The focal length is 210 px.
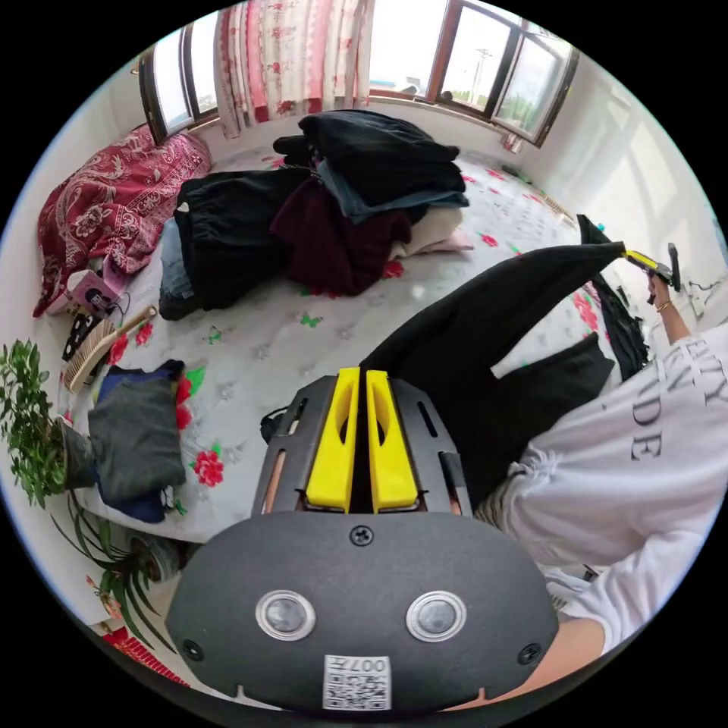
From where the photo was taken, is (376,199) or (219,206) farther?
(376,199)

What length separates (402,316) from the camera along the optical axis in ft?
1.48

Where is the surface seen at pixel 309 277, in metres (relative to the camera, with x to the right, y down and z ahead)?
(-0.125, -0.199, 0.421)

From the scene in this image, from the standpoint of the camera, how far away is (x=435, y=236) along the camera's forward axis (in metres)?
0.47

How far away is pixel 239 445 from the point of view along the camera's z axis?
33.2 centimetres

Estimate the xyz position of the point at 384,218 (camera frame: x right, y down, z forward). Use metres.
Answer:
(0.035, -0.317, 0.381)

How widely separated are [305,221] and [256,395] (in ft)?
1.17

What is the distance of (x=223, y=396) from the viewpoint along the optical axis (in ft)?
1.17

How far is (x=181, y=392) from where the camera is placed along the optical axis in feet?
1.14

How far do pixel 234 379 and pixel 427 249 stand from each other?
0.56 meters

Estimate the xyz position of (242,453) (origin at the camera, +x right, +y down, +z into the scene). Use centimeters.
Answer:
(-22.8, 15.0, 32.9)

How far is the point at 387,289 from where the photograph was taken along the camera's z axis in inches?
18.56

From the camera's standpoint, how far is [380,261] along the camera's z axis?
1.442 feet

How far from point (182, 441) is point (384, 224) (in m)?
0.61

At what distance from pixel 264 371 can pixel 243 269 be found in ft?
0.67

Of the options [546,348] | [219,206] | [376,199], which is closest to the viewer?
[219,206]

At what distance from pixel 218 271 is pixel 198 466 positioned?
37.4 cm

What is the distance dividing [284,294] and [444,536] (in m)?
0.50

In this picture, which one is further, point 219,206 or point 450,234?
point 450,234

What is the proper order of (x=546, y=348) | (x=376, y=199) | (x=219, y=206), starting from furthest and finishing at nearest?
(x=546, y=348) → (x=376, y=199) → (x=219, y=206)

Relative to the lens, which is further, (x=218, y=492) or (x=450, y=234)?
(x=450, y=234)

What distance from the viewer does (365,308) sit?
1.472 ft

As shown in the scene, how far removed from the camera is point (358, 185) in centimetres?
34.1
